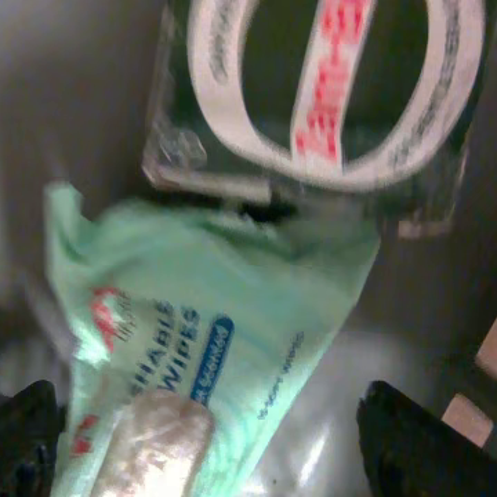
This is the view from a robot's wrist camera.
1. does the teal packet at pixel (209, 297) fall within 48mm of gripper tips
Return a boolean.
True
